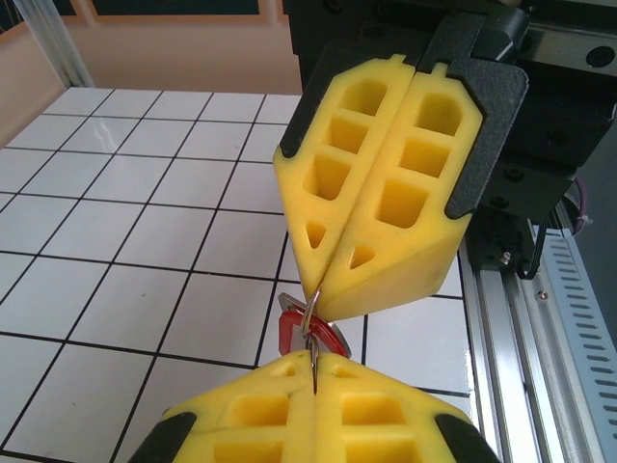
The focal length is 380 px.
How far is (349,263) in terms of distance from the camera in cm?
8.9

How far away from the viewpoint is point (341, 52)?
0.103 metres

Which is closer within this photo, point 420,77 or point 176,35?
point 420,77

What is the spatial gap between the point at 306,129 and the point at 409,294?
0.051m

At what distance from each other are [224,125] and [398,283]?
0.588 m

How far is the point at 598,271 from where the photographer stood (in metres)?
0.408

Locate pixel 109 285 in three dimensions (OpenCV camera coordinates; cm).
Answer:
(-22.3, 5.8, 42.9)

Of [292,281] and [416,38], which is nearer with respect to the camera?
[416,38]

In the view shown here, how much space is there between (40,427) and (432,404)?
0.395m

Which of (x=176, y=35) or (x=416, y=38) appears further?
(x=176, y=35)

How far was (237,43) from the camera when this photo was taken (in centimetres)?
69.5

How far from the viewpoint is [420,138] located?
0.091 metres

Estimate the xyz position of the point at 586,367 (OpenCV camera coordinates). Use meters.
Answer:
(0.254, 0.121, 0.342)

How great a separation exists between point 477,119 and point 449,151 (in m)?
0.010

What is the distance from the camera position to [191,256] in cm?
45.0

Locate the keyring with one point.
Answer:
(310, 323)

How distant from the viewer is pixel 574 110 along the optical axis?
11.2cm

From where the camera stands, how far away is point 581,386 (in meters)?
0.332
